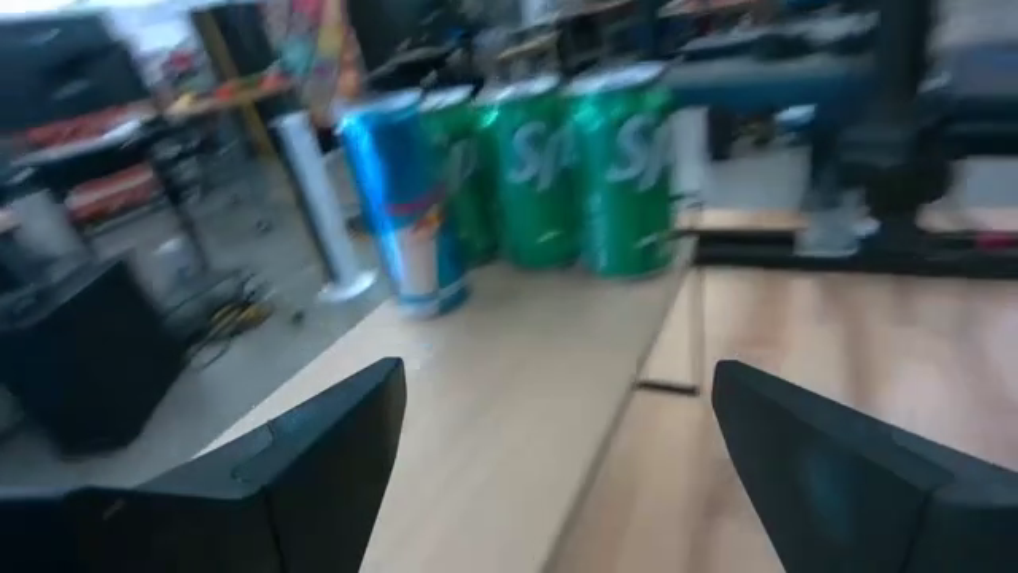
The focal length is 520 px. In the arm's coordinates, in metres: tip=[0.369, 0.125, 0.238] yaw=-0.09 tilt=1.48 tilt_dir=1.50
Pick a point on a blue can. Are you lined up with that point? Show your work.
Blue can: pixel (393, 161)
Going straight down, the gripper lands: below the image
Gap right in the image ≈ -0.075 m
Gap up in the image ≈ 0.201 m
Image right, in the arm's axes = (cos(yaw), sin(yaw)) = (cos(-0.09), sin(-0.09)) = (0.996, -0.090)
Image up, in the arm's axes = (-sin(yaw), cos(yaw)) = (0.090, 0.996)
Move = gap right × image right + gap up × image up = -0.075 × (0.996, -0.090) + 0.201 × (0.090, 0.996) = (-0.057, 0.207) m
New position = tip + move = (0.369, 0.125) + (-0.057, 0.207) = (0.312, 0.332) m
Length of the move = √((-0.057)² + 0.207²) = 0.215 m
Lined up (within 0.02 m)? 0.215 ≥ 0.02, so no
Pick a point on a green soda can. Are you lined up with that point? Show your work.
Green soda can: pixel (621, 105)
Going straight down, the gripper lands: below the image
Gap right in the image ≈ 0.054 m
Gap up in the image ≈ 0.209 m
Image right, in the arm's axes = (cos(yaw), sin(yaw)) = (cos(-0.09), sin(-0.09)) = (0.996, -0.090)
Image up, in the arm's axes = (-sin(yaw), cos(yaw)) = (0.090, 0.996)
Move = gap right × image right + gap up × image up = 0.054 × (0.996, -0.090) + 0.209 × (0.090, 0.996) = (0.073, 0.203) m
New position = tip + move = (0.369, 0.125) + (0.073, 0.203) = (0.442, 0.328) m
Length of the move = √(0.073² + 0.203²) = 0.216 m
Lined up (within 0.02 m)? 0.216 ≥ 0.02, so no
